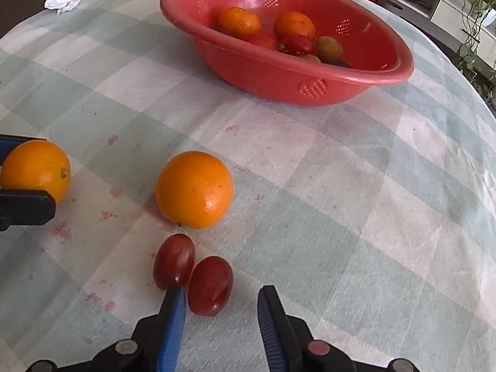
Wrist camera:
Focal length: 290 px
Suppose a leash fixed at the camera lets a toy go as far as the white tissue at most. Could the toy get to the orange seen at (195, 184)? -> Yes.
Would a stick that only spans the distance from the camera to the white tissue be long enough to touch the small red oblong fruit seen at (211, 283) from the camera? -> Yes.
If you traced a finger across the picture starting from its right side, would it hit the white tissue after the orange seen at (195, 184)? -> Yes.
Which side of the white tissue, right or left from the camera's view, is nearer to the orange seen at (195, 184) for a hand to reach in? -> Right.
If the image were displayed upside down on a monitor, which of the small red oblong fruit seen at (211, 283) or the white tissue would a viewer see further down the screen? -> The white tissue.
